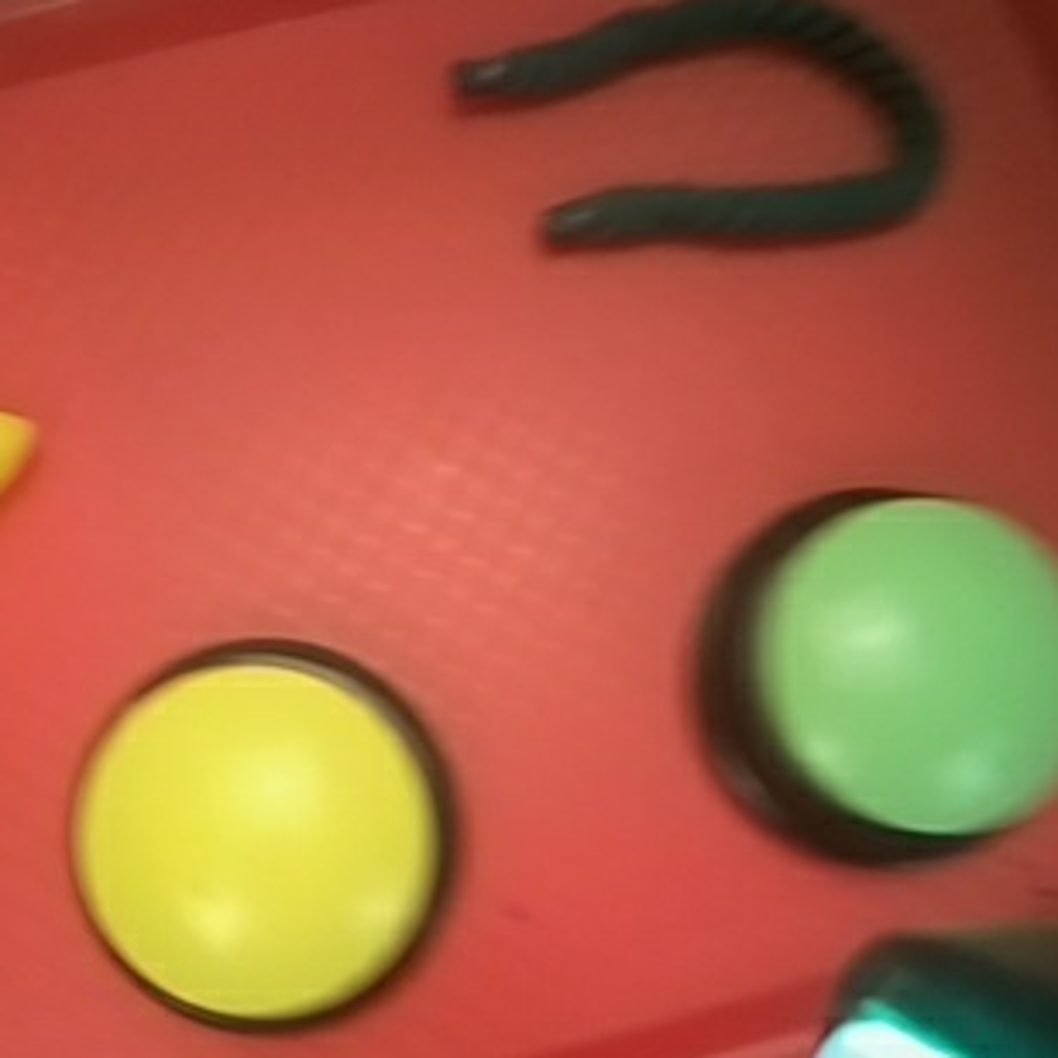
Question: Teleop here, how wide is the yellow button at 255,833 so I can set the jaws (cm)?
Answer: 7.7 cm

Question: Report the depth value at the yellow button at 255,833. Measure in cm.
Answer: 23.0 cm

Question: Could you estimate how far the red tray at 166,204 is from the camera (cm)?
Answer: 27.7 cm

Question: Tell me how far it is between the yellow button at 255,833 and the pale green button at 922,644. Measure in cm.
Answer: 14.4 cm

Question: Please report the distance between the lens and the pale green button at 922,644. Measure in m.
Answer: 0.235 m

